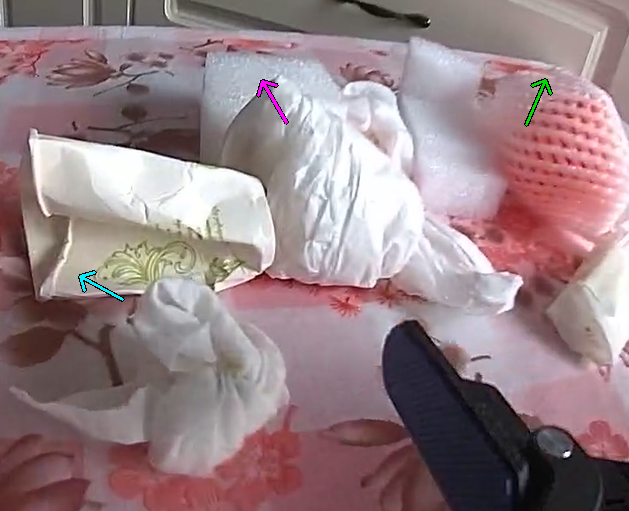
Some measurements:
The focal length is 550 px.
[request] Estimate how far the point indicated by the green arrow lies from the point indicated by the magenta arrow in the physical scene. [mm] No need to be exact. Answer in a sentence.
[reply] The distance is about 164mm.
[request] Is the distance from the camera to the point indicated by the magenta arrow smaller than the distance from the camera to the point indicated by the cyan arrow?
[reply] Nope.
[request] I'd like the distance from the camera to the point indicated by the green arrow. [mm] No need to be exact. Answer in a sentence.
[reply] The point indicated by the green arrow sits about 284mm away.
